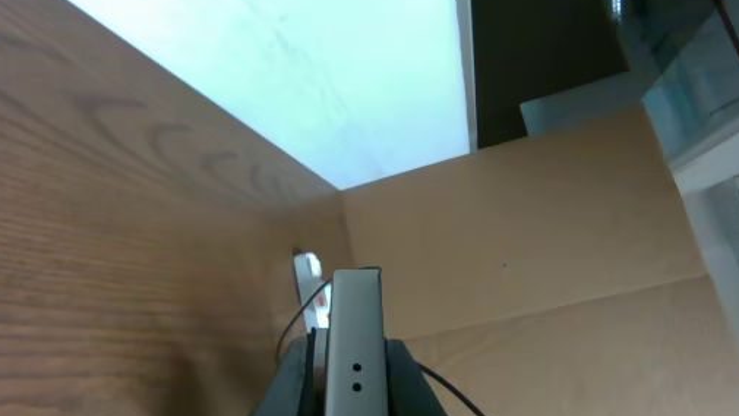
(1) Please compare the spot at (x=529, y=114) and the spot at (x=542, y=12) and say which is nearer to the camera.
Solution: The spot at (x=542, y=12).
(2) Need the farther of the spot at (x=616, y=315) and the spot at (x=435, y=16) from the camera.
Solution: The spot at (x=616, y=315).
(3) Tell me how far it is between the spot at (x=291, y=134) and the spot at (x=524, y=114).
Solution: 513 mm.
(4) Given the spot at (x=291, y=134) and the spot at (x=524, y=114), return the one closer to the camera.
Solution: The spot at (x=291, y=134).
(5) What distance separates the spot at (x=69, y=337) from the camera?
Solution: 343 mm.
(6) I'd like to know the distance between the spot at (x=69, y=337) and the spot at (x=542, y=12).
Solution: 679 mm.
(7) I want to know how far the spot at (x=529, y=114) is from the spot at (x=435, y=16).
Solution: 540 mm.
